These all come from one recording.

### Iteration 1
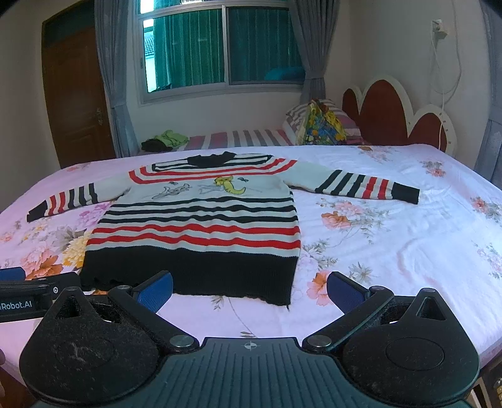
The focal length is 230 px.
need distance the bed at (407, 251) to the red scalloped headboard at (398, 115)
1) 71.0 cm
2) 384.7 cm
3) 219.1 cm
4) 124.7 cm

4

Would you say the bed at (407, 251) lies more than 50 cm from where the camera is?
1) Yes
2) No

2

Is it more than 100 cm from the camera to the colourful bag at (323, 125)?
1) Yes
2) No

1


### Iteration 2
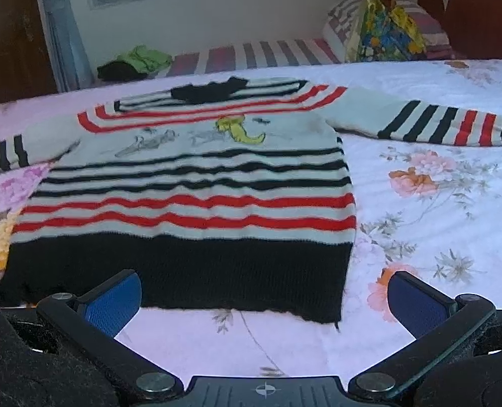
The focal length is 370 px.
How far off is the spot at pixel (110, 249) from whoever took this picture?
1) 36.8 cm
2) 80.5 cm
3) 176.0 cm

1


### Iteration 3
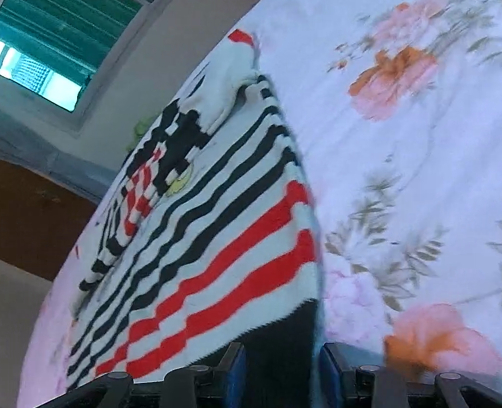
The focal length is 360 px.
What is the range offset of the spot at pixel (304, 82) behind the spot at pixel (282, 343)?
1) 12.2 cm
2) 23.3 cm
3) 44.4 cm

1

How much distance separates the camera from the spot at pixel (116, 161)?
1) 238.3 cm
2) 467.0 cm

1


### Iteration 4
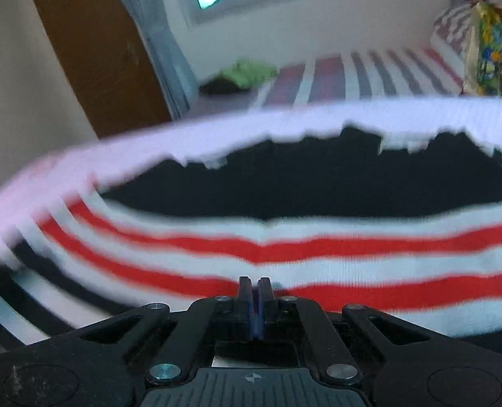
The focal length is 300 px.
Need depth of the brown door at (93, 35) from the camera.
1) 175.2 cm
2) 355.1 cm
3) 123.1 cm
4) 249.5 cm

1

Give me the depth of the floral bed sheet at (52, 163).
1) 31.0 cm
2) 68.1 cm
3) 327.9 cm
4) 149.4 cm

2

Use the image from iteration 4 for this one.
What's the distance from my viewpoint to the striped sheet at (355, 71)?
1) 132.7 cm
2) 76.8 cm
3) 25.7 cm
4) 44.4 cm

1

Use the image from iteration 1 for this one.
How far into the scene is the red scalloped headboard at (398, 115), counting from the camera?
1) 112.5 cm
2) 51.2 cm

1

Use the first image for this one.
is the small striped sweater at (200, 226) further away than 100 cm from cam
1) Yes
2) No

2

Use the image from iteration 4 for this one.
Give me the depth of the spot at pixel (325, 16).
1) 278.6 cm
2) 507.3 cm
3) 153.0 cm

3

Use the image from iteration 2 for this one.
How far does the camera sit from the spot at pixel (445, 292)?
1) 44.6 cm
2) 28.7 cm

2

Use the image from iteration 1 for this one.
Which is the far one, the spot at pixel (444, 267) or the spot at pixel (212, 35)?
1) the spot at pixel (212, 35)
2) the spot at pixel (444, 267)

1

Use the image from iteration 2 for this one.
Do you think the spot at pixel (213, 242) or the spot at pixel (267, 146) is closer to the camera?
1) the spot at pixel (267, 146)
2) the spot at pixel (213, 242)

2

